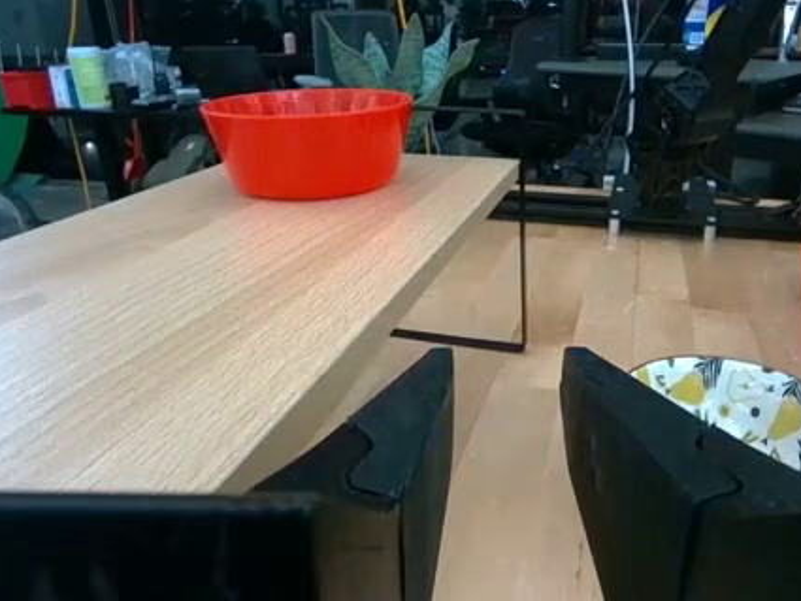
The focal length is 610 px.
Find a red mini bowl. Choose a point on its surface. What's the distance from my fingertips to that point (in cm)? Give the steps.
Where the fingertips would meet: pixel (512, 375), depth ≈ 11.0 cm
Red mini bowl: pixel (310, 142), depth ≈ 31.6 cm
Ahead = object depth - fingertip depth = 31.6 - 11.0 = 20.6 cm
Right of the fingertips ≈ -8.6 cm
Down from the fingertips ≈ -8.4 cm
Distance = √(ahead² + right² + down²) = √(20.6² + (-8.6)² + (-8.4)²) = 23.9 cm
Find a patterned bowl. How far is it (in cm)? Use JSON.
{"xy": [771, 409], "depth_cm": 34.2}
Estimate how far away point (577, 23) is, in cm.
136.7
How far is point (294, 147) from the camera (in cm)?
31.6
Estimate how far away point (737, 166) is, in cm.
110.1
